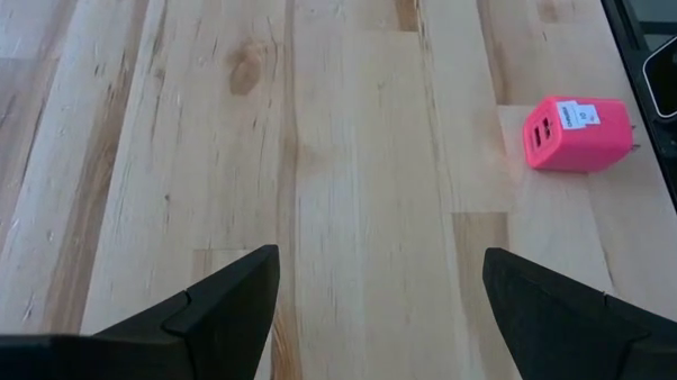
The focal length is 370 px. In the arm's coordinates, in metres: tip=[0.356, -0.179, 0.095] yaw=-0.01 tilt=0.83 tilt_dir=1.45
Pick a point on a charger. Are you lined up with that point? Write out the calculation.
Charger: at (577, 133)
Spot straight below the gripper: (350, 316)
Offset right in the picture ≈ 0.110 m
Offset up in the picture ≈ 0.084 m
Picture right, in the arm's axes = (cos(yaw), sin(yaw)) = (cos(-0.01), sin(-0.01)) = (1.000, -0.010)
Picture up, in the arm's axes = (-sin(yaw), cos(yaw)) = (0.010, 1.000)
Move = offset right * picture right + offset up * picture up = 0.110 * (1.000, -0.010) + 0.084 * (0.010, 1.000) = (0.111, 0.083) m
Target = tip + move = (0.356, -0.179) + (0.111, 0.083) = (0.467, -0.096) m
Length of the move = sqrt(0.111^2 + 0.083^2) = 0.139 m
Lined up (within 0.02 m)? 0.139 >= 0.02, so no
